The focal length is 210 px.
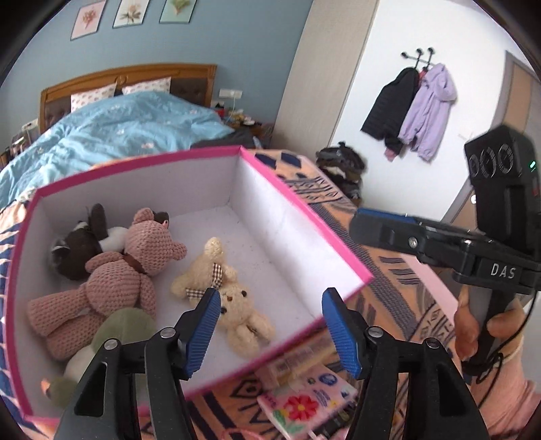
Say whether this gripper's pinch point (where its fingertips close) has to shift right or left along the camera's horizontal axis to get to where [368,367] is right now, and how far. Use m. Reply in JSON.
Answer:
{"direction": "right", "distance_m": 0.035}

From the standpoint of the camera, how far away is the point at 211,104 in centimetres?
168.2

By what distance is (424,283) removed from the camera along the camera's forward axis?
1.063ft

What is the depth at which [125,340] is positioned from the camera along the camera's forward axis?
0.349 feet

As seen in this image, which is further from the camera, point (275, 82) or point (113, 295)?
point (275, 82)

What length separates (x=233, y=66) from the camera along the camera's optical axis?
1.479m

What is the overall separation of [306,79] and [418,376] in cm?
228.1

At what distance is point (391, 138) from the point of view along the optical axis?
1089mm

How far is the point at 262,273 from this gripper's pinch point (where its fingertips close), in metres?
0.119

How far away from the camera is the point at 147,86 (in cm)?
109.4

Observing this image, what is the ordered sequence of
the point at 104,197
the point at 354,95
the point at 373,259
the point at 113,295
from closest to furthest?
1. the point at 113,295
2. the point at 104,197
3. the point at 373,259
4. the point at 354,95

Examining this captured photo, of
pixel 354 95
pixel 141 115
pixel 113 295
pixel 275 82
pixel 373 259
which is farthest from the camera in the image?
pixel 275 82

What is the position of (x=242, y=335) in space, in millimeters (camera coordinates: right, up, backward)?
(-27, -90, -176)

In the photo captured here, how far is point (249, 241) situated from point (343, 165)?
131.8 centimetres

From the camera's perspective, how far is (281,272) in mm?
252

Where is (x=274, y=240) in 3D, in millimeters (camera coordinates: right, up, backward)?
(3, -3, -251)

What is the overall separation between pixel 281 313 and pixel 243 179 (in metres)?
0.177

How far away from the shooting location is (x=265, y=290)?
0.766 ft

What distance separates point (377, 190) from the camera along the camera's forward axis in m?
1.379

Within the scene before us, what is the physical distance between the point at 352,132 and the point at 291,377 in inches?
68.06

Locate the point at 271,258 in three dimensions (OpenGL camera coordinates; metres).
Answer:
(0.000, -0.026, -0.262)

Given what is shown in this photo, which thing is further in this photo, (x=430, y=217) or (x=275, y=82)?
(x=275, y=82)

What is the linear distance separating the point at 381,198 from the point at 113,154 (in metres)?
1.602

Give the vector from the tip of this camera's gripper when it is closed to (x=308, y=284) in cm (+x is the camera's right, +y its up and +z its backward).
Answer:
(4.0, -1.5, -8.7)

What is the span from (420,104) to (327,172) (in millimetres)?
851

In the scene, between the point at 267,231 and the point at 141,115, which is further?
the point at 141,115

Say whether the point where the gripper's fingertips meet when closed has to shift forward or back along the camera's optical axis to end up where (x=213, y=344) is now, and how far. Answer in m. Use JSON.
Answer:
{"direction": "forward", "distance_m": 0.046}
